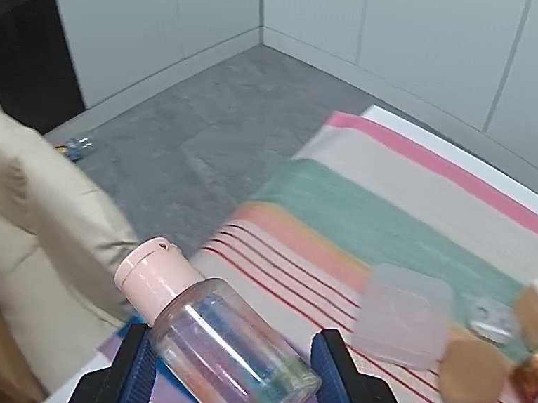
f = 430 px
Hey, how would you shift the pink cap at (x=155, y=273) so it ends up where the cream armchair at (x=46, y=235) is? Use the camera's left/right, up/down and forward/back. (Unit: centimetres) Left 17.0cm, up 0.3cm, forward 31.0cm.
Is the pink cap at (x=155, y=273) small enough across to fit between gripper fingers set to 4cm? Yep.
